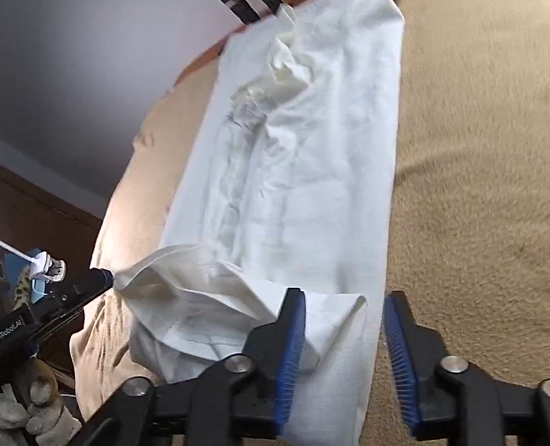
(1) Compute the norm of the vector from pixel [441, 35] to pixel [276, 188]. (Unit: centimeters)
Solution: 15.9 centimetres
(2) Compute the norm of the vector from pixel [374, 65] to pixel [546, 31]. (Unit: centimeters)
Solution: 12.5 centimetres
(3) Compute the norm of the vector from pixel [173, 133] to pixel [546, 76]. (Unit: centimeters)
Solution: 43.0 centimetres
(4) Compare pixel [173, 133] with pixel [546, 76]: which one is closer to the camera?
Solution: pixel [546, 76]
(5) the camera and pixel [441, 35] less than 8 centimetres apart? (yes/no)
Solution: no
